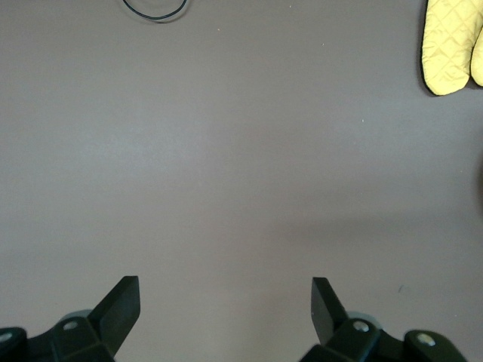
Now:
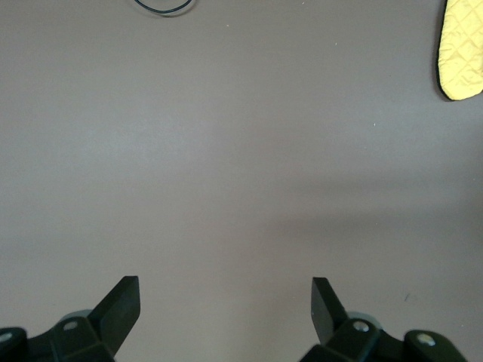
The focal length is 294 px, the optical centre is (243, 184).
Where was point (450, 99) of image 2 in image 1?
[435, 95]
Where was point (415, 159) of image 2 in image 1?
[403, 153]
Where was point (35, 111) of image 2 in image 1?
[35, 116]
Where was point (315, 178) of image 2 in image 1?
[307, 174]
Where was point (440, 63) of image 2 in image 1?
[424, 60]
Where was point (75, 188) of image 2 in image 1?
[75, 189]
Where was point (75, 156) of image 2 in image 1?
[74, 158]
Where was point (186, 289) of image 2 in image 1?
[184, 286]
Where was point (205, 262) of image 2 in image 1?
[202, 259]
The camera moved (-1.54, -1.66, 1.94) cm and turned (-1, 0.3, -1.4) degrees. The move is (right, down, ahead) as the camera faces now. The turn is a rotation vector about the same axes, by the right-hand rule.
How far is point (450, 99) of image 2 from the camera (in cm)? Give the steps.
Same point in image 1: (435, 95)
Lens distortion: small
Corrected for the turn = (435, 95) rotated by (1, -0.3, 1.4) degrees = (436, 94)
Disparity in x = 436 − 450 = -14 px
Pixels from centre = 436 − 243 = 193 px
Depth = (focal length × move right − pixels from centre × move ahead) / disparity = (294 × (-1.54) − 193 × 1.94) / (-14) = (-452.76 − 374.42) / (-14) = -827.18 / (-14) = 59.1 cm
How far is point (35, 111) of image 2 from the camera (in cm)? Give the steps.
Same point in image 1: (35, 116)
Lens distortion: small
Corrected for the turn = (35, 116) rotated by (1, -0.3, 1.4) degrees = (34, 105)
Disparity in y = 105 − 111 = -6 px, too small to triangulate
Depth by eye ≈ 59.4 cm
